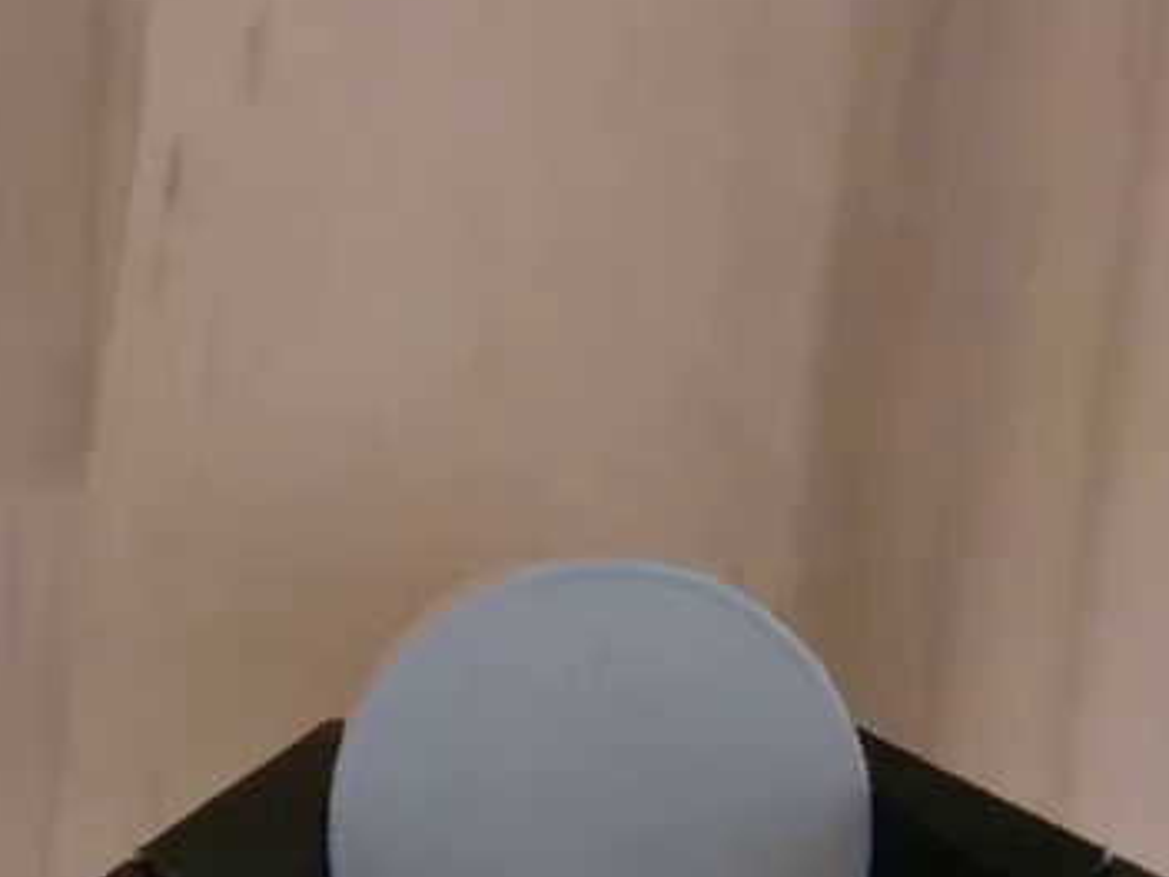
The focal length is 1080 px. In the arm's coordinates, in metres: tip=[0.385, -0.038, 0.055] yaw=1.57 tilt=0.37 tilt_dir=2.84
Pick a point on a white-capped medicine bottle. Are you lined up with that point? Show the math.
White-capped medicine bottle: at (599, 828)
Spot straight below the gripper: (602, 760)
Error right in the picture ≈ -0.005 m
Error up in the picture ≈ -0.002 m
Picture right, in the arm's axes = (cos(yaw), sin(yaw)) = (cos(1.57), sin(1.57)) = (0.001, 1.000)
Picture up, in the arm's axes = (-sin(yaw), cos(yaw)) = (-1.000, 0.001)
Move = error right × picture right + error up × picture up = -0.005 × (0.001, 1.000) + (-0.002) × (-1.000, 0.001) = (0.002, -0.005) m
New position = tip + move = (0.385, -0.038) + (0.002, -0.005) = (0.387, -0.043) m
Length of the move = √(0.002² + (-0.005)²) = 0.005 m
Lined up (within 0.02 m)? 0.005 < 0.02, so yes
